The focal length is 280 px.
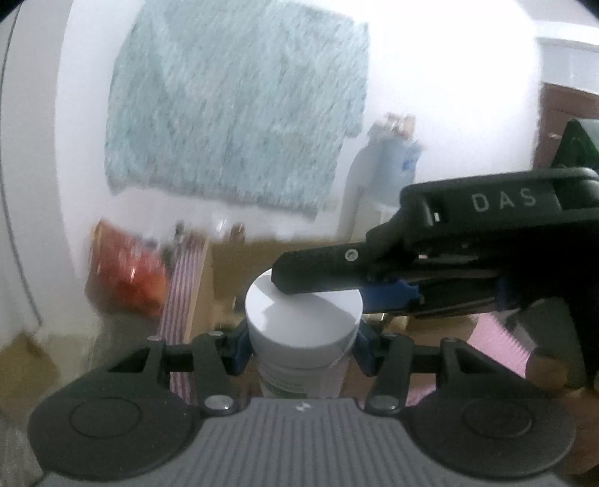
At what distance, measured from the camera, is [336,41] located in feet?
3.980

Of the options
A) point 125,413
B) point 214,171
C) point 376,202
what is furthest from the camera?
point 376,202

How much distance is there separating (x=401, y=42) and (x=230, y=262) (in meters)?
1.750

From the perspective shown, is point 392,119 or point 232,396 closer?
point 232,396

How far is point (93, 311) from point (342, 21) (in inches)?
74.24

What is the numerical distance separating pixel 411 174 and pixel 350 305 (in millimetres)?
1544

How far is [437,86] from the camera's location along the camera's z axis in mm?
1493

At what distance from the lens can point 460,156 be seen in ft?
5.896

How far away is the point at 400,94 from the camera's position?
1.459m

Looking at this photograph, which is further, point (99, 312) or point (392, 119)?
point (392, 119)

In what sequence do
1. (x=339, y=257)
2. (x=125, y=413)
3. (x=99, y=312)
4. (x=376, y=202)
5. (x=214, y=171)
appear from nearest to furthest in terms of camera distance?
(x=125, y=413) → (x=339, y=257) → (x=99, y=312) → (x=214, y=171) → (x=376, y=202)

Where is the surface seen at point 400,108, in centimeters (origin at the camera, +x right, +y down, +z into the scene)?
(59.1, -90.0, 149.6)

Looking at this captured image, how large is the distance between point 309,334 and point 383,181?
155.2 centimetres

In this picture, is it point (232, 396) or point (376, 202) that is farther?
point (376, 202)

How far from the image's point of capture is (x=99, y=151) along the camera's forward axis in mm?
992

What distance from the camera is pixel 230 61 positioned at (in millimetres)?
1119

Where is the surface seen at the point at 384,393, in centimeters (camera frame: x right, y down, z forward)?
(2.1, 3.6, 6.4)

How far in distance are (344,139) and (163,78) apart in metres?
1.049

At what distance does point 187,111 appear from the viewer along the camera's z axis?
1.165m

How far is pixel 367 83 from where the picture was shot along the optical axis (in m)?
1.376

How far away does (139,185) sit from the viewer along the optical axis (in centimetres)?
124.9

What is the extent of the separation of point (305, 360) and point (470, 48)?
240.9 centimetres

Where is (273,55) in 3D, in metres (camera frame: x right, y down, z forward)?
(-0.157, -1.011, 1.167)
